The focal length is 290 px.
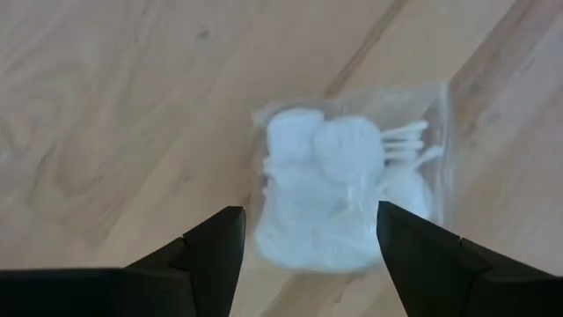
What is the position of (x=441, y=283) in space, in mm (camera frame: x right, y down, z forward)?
(38, 29, 68)

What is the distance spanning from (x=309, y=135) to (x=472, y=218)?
0.111 metres

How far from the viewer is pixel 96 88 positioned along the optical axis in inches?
5.69

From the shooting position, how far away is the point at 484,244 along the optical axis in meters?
0.169

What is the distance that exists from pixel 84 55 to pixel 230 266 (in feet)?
0.433

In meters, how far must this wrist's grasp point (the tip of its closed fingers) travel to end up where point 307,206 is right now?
0.035

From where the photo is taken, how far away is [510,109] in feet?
0.501

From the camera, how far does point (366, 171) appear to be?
0.450 feet

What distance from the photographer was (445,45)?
0.145 metres

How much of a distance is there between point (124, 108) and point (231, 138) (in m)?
0.057

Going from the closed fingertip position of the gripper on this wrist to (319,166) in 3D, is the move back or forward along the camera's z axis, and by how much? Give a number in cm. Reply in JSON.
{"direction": "forward", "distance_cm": 3.0}

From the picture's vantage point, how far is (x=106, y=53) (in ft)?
0.464

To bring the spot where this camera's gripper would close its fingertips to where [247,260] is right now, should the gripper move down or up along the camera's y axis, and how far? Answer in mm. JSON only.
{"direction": "down", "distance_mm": 39}

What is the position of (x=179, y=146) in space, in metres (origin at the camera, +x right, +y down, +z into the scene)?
(-0.055, -0.008, 0.152)

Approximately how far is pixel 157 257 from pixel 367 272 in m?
0.140

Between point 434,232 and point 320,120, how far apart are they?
8.0cm

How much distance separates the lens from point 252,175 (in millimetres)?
156

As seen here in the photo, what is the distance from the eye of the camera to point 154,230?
16.1 centimetres

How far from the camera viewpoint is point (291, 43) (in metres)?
0.143

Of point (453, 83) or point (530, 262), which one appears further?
point (530, 262)

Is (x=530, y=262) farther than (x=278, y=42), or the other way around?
(x=530, y=262)

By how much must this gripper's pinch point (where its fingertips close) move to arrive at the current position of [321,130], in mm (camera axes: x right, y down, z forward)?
(8, -34, 29)

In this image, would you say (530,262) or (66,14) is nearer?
(66,14)

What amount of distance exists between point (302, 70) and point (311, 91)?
11 mm

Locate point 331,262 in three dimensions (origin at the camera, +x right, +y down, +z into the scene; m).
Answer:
(0.026, 0.055, 0.155)
